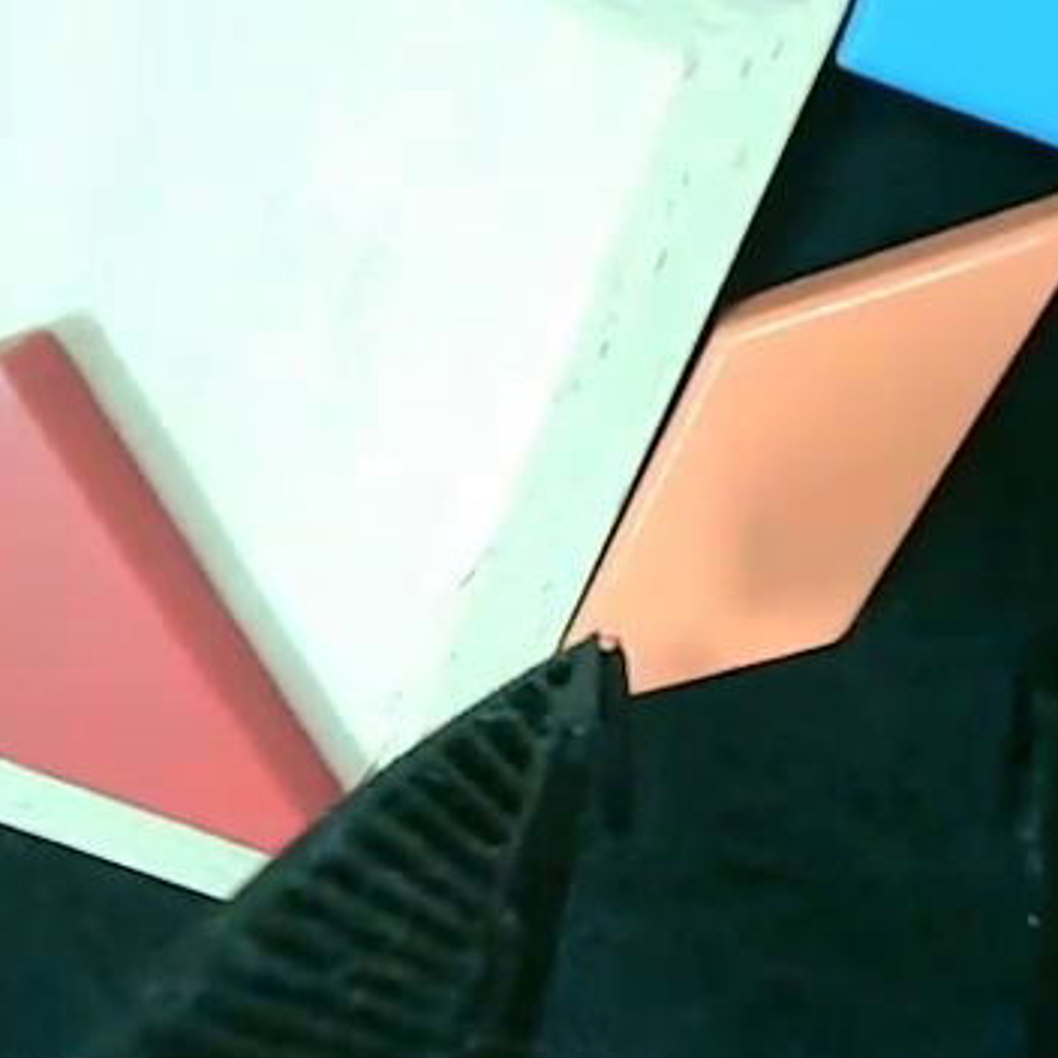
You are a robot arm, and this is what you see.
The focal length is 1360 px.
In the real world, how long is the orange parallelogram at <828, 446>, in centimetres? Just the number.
6
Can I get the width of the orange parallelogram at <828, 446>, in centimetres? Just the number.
3
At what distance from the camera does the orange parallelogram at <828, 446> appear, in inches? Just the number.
5
